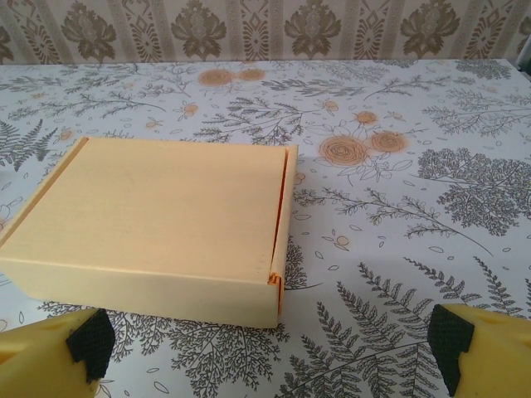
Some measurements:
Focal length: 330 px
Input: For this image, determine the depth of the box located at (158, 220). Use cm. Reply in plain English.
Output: 17.3 cm from the camera.
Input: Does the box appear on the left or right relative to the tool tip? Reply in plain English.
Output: Looks like left.
